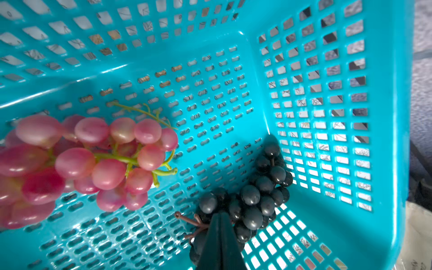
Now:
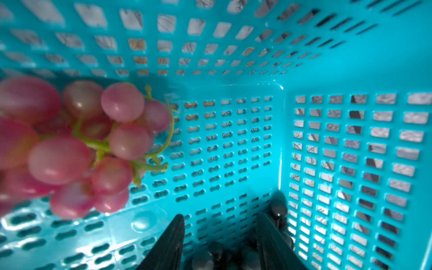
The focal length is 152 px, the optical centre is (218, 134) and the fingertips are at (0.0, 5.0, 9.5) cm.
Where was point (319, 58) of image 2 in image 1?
out of view
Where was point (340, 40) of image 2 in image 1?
out of view
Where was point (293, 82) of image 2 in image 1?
[250, 24]
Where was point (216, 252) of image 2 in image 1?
[219, 194]
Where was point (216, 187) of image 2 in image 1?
[206, 141]
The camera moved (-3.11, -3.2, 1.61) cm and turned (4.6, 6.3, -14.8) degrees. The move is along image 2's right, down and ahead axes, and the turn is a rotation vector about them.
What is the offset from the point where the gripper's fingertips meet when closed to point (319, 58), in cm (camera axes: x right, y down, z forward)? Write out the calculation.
In image 1: out of view, so can't triangulate
Estimated depth ≈ 10.5 cm
Right of the camera ≈ 7.0 cm
Down from the camera ≈ -4.9 cm
From the fingertips = (right, down, depth) − fingertips = (7.0, -4.9, 10.5) − (0.0, 5.0, 9.5) = (7.0, -9.9, 1.0) cm
Between the fingers? no
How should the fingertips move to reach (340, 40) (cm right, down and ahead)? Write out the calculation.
In image 1: out of view, so can't triangulate
Estimated depth ≈ 8.6 cm
Right of the camera ≈ 6.9 cm
Down from the camera ≈ -4.9 cm
From the fingertips = (right, down, depth) − fingertips = (6.9, -4.9, 8.6) − (0.0, 5.0, 9.5) = (6.9, -9.9, -0.9) cm
Between the fingers? no
